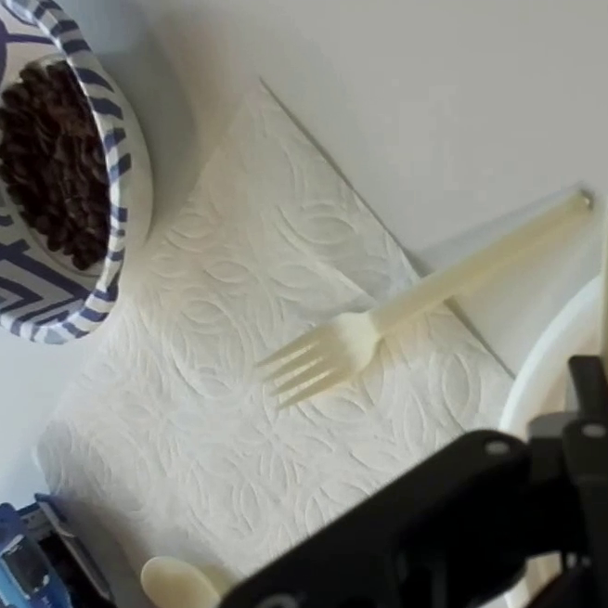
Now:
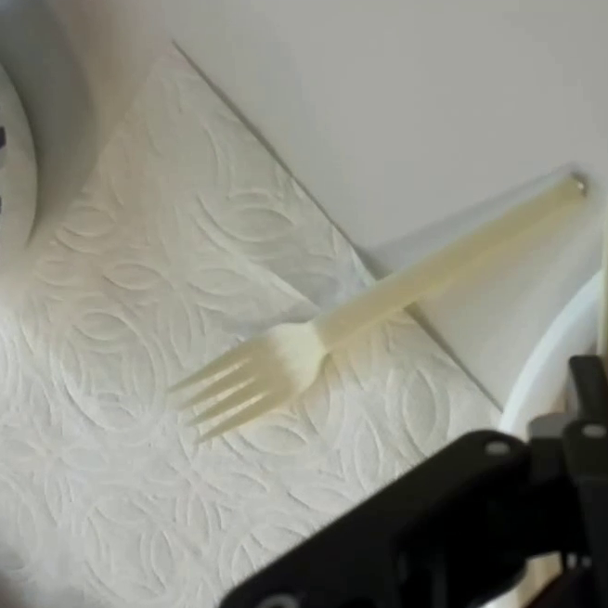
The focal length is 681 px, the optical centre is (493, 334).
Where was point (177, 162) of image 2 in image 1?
[262, 178]
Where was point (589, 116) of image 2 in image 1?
[594, 143]
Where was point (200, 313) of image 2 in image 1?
[280, 302]
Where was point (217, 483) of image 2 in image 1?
[293, 444]
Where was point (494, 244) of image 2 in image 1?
[516, 249]
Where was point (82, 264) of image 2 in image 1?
[187, 260]
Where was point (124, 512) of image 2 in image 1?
[220, 466]
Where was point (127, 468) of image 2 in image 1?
[222, 429]
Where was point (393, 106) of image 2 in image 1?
[434, 133]
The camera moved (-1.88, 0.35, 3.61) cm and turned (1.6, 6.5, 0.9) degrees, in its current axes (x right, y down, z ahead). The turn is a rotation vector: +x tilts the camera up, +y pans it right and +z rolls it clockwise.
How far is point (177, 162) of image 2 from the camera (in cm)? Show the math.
In image 1: (262, 178)
Lens distortion: small
Without the rotation = (262, 178) rotated by (-1.6, -6.5, -0.9) degrees = (171, 195)
Shift in y = 195 - 162 = 33 px
Pixels from centre = 195 - 334 = -139 px
Depth = (focal length · move down - pixels from centre · move ahead) / shift = (681 · 0.35 - (-139) · 3.61) / 33 = (238.35 - (-501.79)) / 33 = 740.14 / 33 = 22.4 cm
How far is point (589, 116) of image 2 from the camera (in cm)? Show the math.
In image 1: (594, 143)
Lens distortion: small
Without the rotation = (594, 143) rotated by (-1.6, -6.5, -0.9) degrees = (513, 164)
Shift in x = 513 - 589 = -76 px
Pixels from centre = 513 - 493 = 20 px
Depth = (focal length · move right - pixels from centre · move ahead) / shift = (681 · (-1.88) - 20 · 3.61) / (-76) = (-1280.28 - 72.2) / (-76) = -1352.48 / (-76) = 17.8 cm
